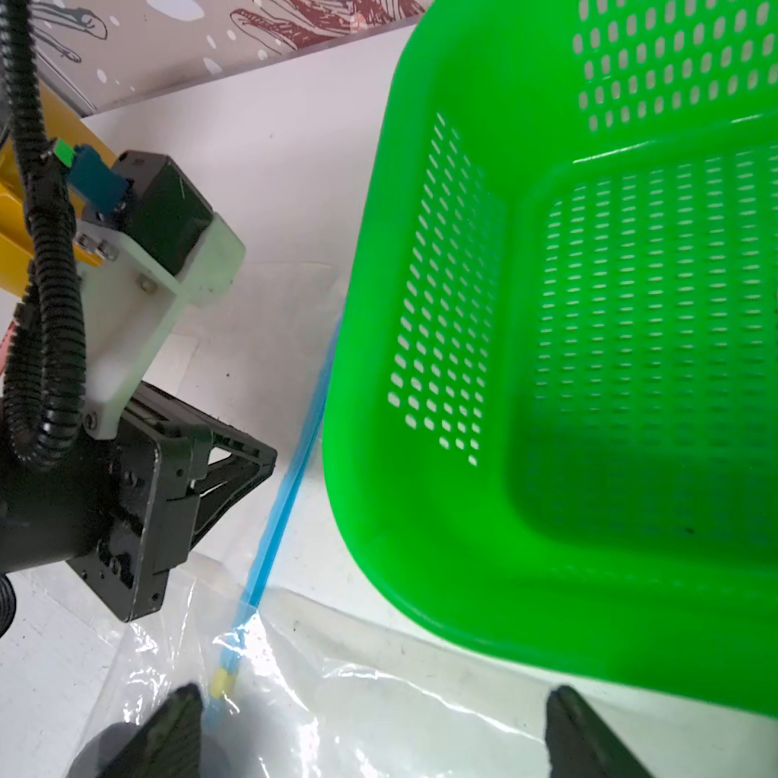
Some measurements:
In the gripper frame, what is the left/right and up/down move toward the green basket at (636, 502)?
10.7 centimeters right, then 2.7 centimeters down.
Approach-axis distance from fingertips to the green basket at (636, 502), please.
Around 10.7 centimeters.
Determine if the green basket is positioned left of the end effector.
No.
